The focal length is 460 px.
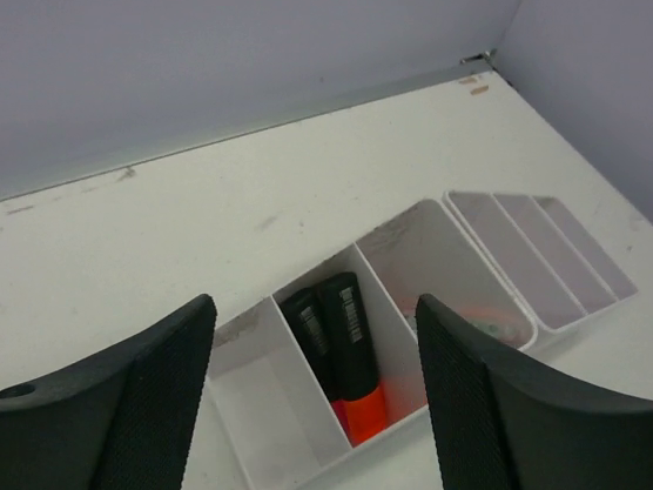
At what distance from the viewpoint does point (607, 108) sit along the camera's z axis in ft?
1.661

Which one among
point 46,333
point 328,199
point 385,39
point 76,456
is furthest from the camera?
point 385,39

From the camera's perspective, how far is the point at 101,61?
36.0cm

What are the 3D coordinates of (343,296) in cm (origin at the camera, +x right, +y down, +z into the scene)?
(1.0, 2.9, 25.6)

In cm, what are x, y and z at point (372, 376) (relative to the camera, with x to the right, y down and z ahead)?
(2.8, 7.8, 26.9)

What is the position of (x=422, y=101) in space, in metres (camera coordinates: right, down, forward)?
(0.109, -0.162, 0.519)

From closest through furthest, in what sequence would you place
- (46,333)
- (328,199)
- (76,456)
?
(76,456) → (46,333) → (328,199)

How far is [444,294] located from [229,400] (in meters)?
0.161

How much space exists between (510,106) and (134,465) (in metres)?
0.553

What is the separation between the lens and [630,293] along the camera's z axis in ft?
1.024

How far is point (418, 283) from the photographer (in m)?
0.269

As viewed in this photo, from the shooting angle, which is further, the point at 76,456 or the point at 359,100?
the point at 359,100

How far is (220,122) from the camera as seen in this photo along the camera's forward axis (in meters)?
0.459

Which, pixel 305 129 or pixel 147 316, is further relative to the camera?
pixel 305 129

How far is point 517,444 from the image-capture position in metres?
0.073

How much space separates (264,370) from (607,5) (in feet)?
1.660

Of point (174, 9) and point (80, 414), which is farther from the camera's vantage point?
point (174, 9)

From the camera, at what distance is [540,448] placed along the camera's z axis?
6.4 cm

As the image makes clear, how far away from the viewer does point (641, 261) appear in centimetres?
42.7

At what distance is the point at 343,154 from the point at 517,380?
388mm

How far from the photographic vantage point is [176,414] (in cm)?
11.5

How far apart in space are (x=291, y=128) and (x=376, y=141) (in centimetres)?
8.7

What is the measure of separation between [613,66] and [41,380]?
0.587 metres
